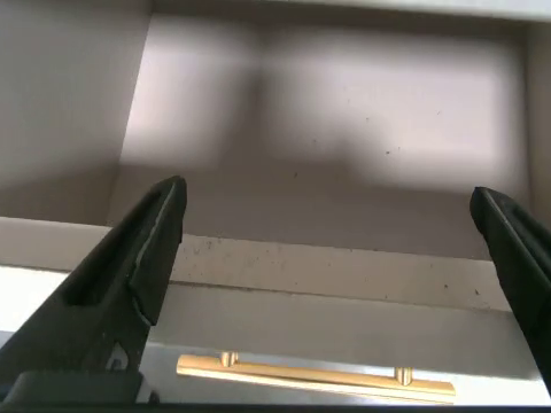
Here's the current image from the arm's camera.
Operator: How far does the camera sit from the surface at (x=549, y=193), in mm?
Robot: Looks like 273 mm.
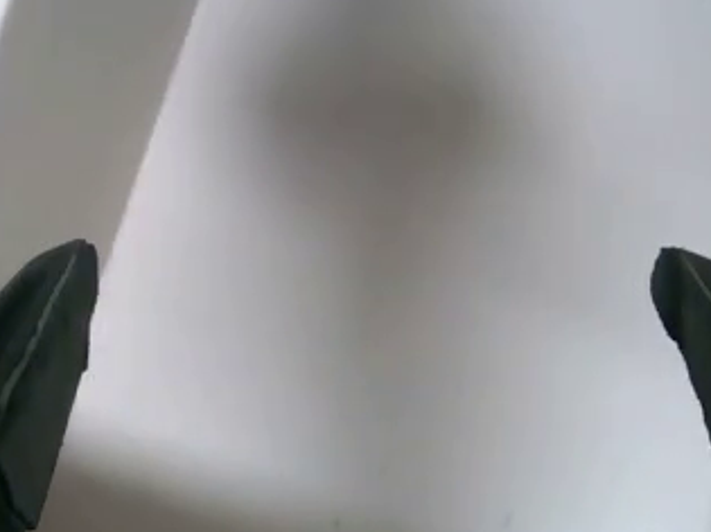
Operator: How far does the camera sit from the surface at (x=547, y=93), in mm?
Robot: Looks like 353 mm.
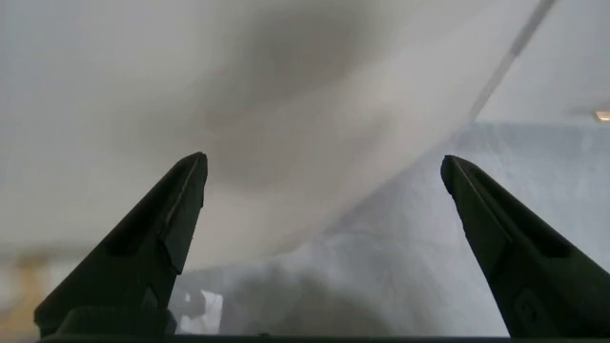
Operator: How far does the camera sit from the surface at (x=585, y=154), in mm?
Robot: Looks like 580 mm.
